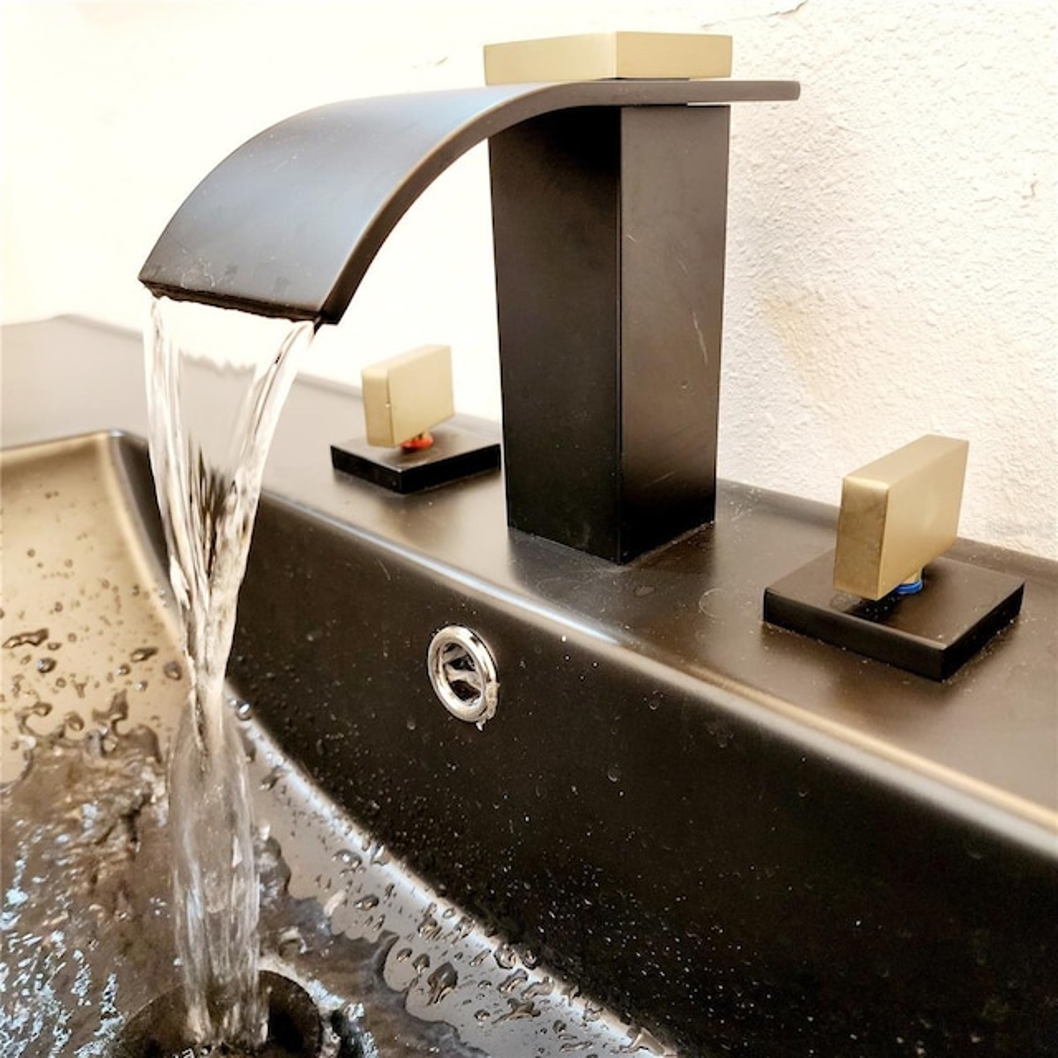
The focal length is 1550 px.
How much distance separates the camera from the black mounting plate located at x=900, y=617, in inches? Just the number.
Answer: 14.2
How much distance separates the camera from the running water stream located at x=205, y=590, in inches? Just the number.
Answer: 16.6
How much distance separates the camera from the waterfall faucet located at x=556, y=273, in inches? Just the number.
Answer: 15.7
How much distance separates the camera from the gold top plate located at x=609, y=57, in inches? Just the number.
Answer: 14.5
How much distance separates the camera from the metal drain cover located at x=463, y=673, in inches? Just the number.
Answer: 16.1
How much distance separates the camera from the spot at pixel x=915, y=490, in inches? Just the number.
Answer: 14.0
